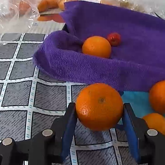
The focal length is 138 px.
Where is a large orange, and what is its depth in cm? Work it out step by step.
Pixel: (99, 106)
Opposite edges: (75, 110), (123, 104)
Span in the image = sqrt((123 - 75)**2 + (110 - 104)**2) = 48 px
True span ~ 3.8 cm
Depth = focal length * true span / span in the image = 138 * 3.8 / 48 = 10.9 cm
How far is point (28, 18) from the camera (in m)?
0.21
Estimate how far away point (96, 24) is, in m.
0.27
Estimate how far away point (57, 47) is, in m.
0.15
